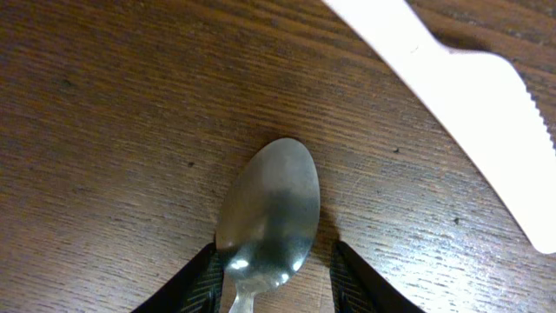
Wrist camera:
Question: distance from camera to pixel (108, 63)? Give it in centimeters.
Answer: 7.8cm.

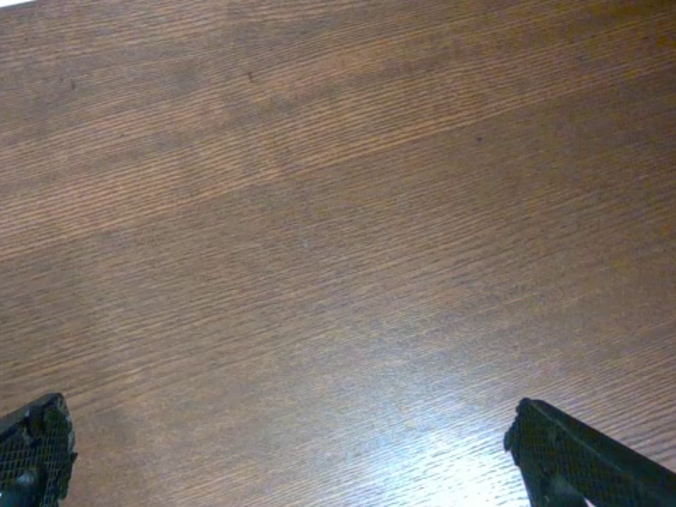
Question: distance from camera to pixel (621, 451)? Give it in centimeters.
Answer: 7.4cm.

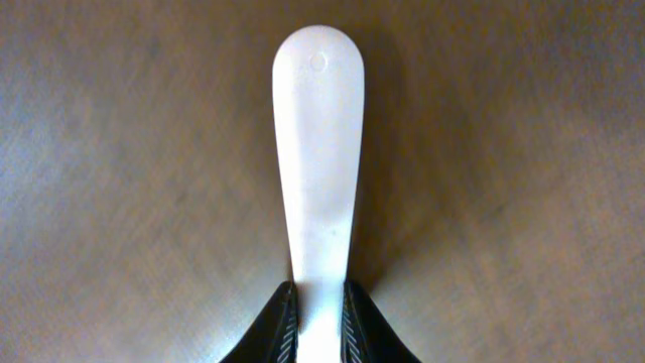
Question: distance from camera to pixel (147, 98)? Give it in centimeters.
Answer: 8.8cm.

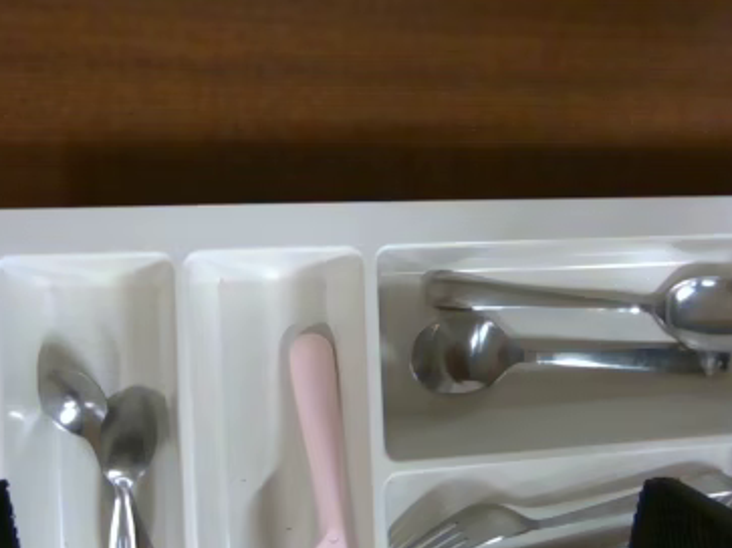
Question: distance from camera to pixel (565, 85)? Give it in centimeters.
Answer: 36.8cm.

